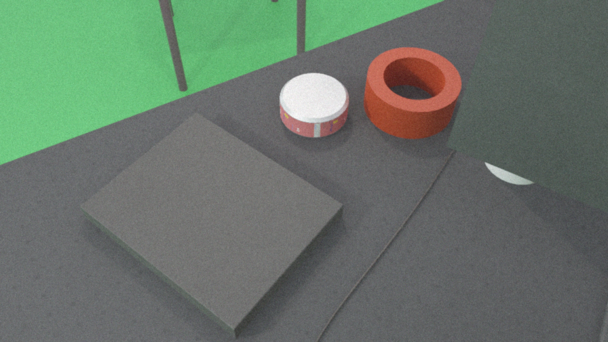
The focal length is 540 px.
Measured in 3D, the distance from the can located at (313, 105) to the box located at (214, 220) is 7 in.
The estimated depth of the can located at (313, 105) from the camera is 26 in.
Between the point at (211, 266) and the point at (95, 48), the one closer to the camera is the point at (211, 266).
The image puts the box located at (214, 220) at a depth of 22 in.
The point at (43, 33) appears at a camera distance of 73 in.
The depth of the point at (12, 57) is 70 in.
